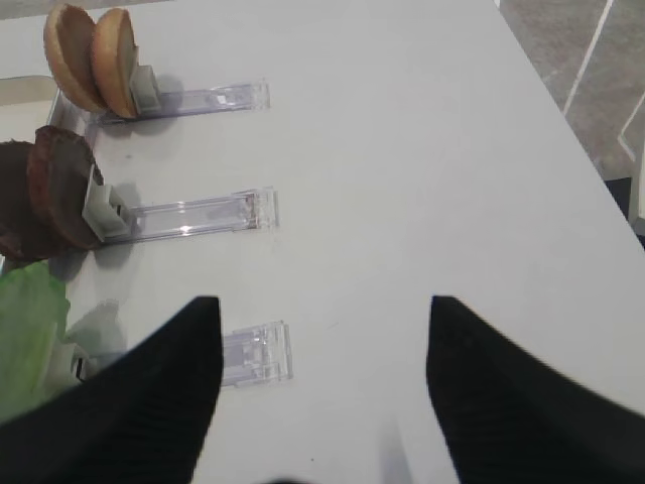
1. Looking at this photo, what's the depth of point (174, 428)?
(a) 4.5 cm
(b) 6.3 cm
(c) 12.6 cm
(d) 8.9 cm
d
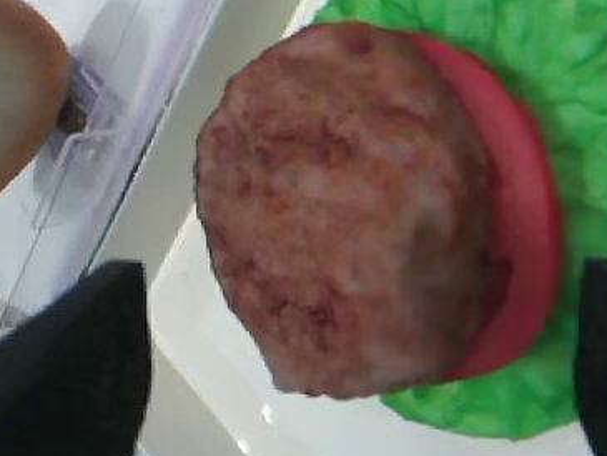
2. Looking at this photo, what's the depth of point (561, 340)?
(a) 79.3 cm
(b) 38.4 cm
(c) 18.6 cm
c
